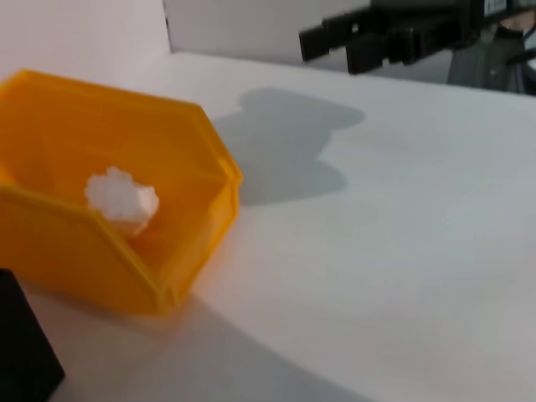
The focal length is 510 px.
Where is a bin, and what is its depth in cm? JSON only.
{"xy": [110, 252], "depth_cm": 34.0}
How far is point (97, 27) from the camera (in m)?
0.588
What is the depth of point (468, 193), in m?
0.505
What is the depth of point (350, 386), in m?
0.355
